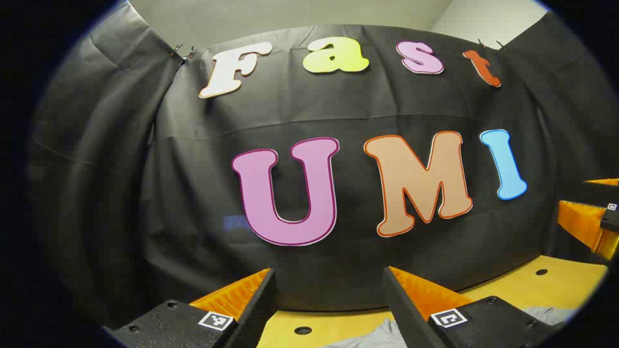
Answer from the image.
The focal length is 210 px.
Operator: Tell me: the spot at [434, 170] or the black cloth wall at [329, 112], which is nearer the camera? Tell me briefly.
Robot: Should be the spot at [434, 170].
Operator: Estimate how far from the lens the spot at [469, 269] is. In m, please. Round it. Tell me briefly.
Robot: Around 0.42 metres.
Operator: Quick one: depth of the spot at [471, 83] in m? Round it. Tell me briefly.
Robot: 0.56 metres or so.
Operator: Range to the spot at [421, 83] in m? Round it. Tell me briefly.
Robot: Somewhere near 0.59 metres.
